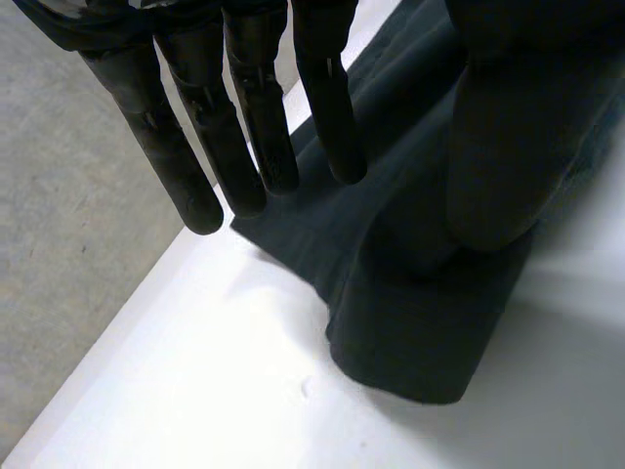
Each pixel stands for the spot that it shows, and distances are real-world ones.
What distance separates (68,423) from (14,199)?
12.71 inches

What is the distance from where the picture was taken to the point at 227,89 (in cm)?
67.4

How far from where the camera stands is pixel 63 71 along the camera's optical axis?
0.554m

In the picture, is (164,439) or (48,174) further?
(48,174)

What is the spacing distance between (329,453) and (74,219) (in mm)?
572

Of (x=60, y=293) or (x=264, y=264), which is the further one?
(x=60, y=293)

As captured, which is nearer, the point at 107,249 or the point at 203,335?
the point at 203,335

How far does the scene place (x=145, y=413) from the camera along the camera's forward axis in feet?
0.968

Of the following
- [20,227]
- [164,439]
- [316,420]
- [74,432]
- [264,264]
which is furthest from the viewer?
[20,227]

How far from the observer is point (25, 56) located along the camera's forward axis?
0.531m

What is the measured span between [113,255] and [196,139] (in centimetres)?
23.4

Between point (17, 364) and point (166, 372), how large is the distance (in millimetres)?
408

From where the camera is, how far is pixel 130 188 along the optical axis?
0.611 meters

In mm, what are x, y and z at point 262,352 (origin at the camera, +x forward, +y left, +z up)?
(234, 31, -70)

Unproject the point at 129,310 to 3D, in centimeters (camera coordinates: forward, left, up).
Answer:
(56.8, 27.4, -10.8)

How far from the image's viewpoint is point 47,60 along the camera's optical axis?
0.543m

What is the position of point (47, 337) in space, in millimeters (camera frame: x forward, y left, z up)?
(576, 403, -151)

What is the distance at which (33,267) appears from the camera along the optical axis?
0.559 m

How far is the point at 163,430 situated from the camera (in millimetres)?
259

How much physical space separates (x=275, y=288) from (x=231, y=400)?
7.8cm

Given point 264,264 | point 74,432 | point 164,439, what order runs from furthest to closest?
point 74,432 > point 264,264 > point 164,439

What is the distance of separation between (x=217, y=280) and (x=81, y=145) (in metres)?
0.381

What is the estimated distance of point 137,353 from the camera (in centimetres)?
40.6
